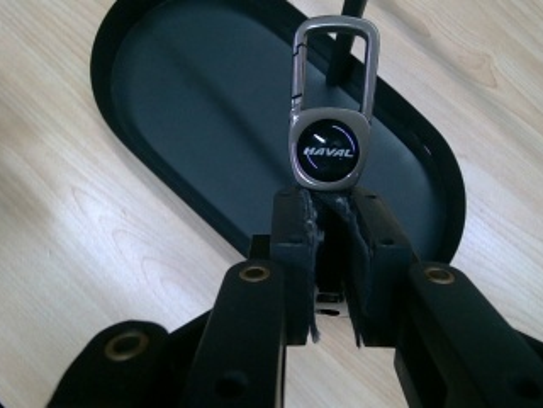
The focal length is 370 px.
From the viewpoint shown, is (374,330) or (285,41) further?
(285,41)

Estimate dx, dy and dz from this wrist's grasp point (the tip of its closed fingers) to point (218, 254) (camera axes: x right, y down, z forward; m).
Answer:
(-0.055, 0.030, 0.163)

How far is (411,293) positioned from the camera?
7.0cm

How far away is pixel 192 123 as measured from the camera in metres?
0.284

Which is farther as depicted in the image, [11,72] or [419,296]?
[11,72]

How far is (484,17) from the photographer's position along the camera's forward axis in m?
0.287

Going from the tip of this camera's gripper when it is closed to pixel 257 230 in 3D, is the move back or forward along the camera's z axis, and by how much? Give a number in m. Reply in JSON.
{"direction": "forward", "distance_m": 0.162}

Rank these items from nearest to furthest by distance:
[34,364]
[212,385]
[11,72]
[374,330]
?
[212,385]
[374,330]
[34,364]
[11,72]

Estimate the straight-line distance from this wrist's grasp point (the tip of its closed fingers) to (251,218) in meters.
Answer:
0.166

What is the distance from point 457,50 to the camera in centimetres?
28.5

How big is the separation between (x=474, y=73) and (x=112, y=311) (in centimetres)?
33.0

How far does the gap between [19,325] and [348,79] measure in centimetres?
29.9

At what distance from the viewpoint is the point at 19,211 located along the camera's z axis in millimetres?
284

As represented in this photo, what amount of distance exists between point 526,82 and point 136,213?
0.321 m

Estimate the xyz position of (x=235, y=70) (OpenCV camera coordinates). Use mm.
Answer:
(-28, -103, 286)

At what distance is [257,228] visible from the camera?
0.274 meters

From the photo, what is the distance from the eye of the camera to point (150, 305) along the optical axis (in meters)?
0.273

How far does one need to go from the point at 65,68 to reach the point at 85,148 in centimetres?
6.6

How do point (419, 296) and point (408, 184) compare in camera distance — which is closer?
point (419, 296)

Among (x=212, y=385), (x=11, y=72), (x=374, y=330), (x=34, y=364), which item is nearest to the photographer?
(x=212, y=385)

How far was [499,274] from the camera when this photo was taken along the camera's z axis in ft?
0.872

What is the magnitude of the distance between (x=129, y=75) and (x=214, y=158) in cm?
9.3

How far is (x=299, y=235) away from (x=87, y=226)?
0.808ft

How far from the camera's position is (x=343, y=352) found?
264 mm

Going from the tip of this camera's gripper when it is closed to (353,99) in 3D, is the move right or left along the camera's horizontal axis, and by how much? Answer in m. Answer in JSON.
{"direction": "right", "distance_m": 0.047}

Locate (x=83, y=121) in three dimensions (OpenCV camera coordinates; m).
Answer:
(-0.142, -0.063, 0.289)

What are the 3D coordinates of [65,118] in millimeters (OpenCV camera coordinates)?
(-157, -65, 290)
